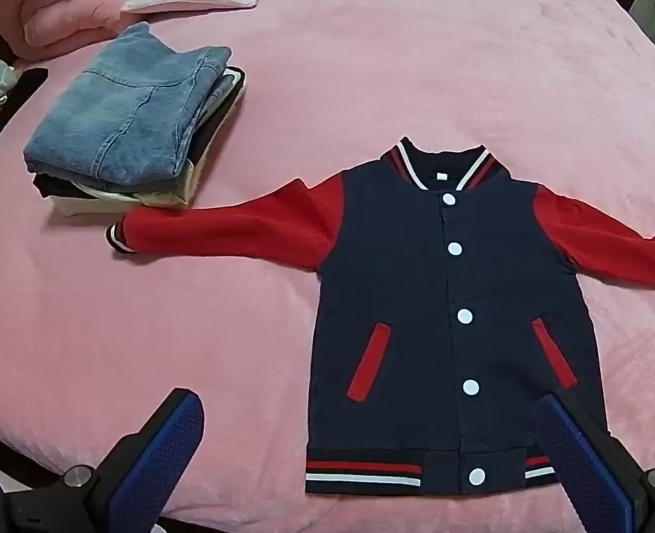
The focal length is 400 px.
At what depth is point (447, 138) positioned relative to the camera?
0.520 m

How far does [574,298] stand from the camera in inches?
15.00

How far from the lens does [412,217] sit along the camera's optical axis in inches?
17.59

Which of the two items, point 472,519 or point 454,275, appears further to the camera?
point 454,275

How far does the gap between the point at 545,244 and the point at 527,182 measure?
3.90 inches

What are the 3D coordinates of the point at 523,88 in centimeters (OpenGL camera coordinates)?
(32.7, 30.9, -57.0)

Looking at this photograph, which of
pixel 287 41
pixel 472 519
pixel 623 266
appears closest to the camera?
pixel 472 519

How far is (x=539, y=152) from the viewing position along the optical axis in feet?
1.623

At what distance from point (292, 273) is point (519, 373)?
0.262 metres

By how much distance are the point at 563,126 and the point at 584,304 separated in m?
0.312

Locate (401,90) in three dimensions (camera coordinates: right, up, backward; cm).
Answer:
(11.2, 28.1, -58.3)

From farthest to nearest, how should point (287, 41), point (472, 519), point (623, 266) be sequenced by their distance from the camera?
1. point (287, 41)
2. point (623, 266)
3. point (472, 519)

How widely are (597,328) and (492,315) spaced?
131 millimetres

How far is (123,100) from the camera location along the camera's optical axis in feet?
1.572

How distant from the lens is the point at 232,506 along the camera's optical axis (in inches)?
13.13

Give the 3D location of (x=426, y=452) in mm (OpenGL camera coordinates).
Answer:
(88, -169, -326)

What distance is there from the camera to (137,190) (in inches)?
17.65

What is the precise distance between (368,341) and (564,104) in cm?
52.4

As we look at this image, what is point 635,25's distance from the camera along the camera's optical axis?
2.345 feet

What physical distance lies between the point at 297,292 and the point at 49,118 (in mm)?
428

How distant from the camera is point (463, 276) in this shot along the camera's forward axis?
16.08 inches

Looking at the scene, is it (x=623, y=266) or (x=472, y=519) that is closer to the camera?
(x=472, y=519)

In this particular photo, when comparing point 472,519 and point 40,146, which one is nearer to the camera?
point 472,519
